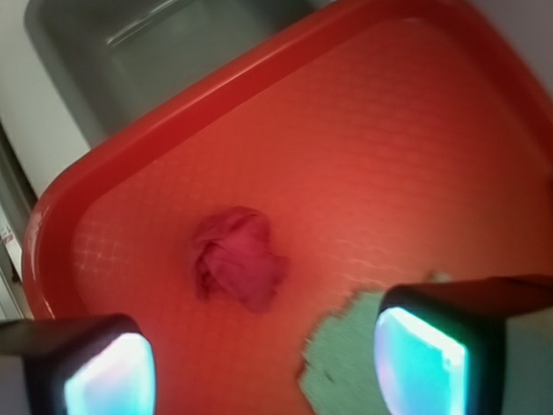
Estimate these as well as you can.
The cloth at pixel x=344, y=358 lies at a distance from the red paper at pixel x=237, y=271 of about 7.3 cm.
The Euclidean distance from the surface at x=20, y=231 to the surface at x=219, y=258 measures 12.7 cm.
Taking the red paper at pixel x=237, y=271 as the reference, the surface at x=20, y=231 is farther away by 3.6 cm.
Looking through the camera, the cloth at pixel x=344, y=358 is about 14.3 cm away.
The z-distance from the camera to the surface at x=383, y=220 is 15.4 cm.
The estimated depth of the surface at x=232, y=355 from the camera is 14.4 cm.
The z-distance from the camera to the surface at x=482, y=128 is 16.1 cm.
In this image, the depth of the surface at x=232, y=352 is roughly 14.5 cm.
